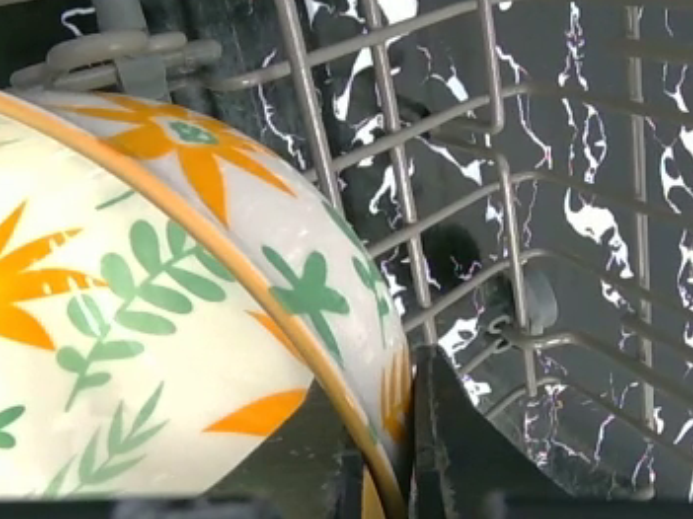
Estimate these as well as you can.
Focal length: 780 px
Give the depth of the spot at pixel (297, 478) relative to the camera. 0.084 m
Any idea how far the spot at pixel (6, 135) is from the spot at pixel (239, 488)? 0.080 m
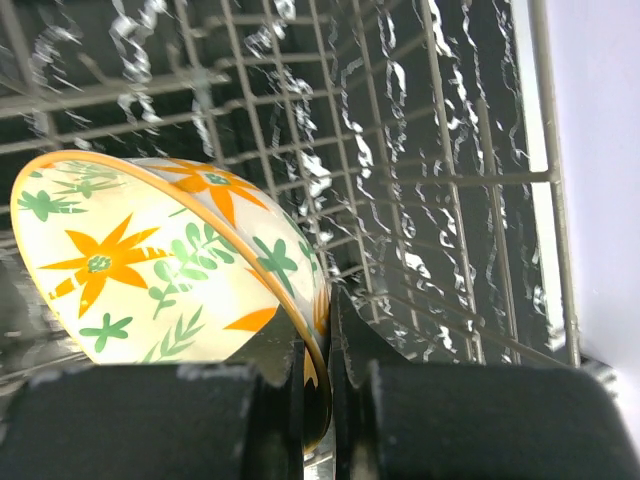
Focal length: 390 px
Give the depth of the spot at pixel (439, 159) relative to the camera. 0.415 m
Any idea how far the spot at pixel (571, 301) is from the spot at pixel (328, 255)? 0.356 m
